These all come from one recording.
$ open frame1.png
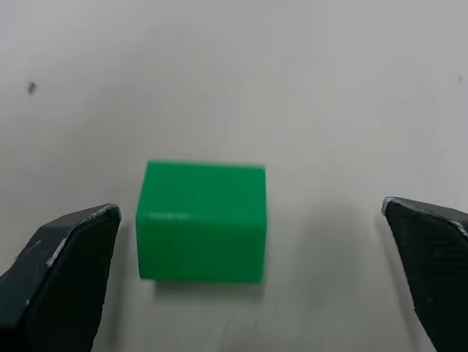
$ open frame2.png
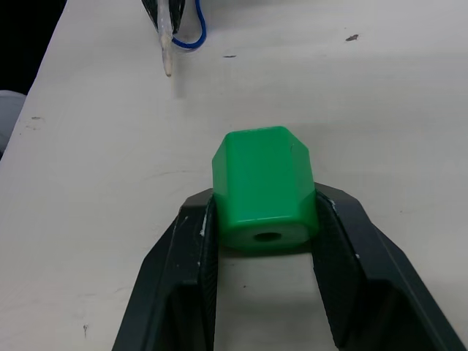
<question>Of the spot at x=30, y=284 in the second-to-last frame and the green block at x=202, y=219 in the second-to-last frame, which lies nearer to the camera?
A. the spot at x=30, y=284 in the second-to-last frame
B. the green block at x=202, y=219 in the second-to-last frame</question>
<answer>A</answer>
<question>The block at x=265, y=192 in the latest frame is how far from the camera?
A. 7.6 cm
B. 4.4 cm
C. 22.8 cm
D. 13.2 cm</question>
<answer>A</answer>
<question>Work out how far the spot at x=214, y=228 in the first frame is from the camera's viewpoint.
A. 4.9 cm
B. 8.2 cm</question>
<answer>B</answer>
